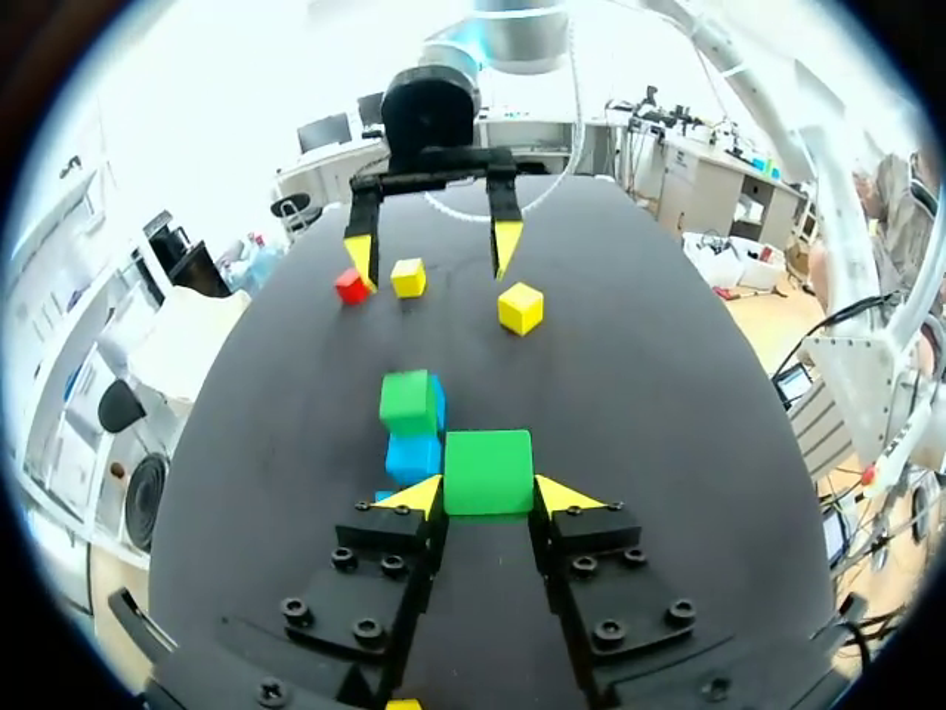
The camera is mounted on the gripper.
- If the image is turned a quarter turn counterclockwise, does the yellow cube at pixel (521, 303) end up lower or higher than the red cube at pixel (352, 292)?
A: lower B: higher
- B
- If the yellow cube at pixel (521, 303) slides right in the image, does the sideways gap between it and the red cube at pixel (352, 292) get smaller?
A: no B: yes
- A
- Sorting the green cube at pixel (488, 465) and the yellow cube at pixel (521, 303) by pixel row counted from the top, smallest first, which ends up first in the list: the yellow cube at pixel (521, 303) or the green cube at pixel (488, 465)?
A: the green cube B: the yellow cube
- B
- Considering only the red cube at pixel (352, 292) and the green cube at pixel (488, 465), is the green cube at pixel (488, 465) in the foreground or the background?
A: the foreground B: the background
- A
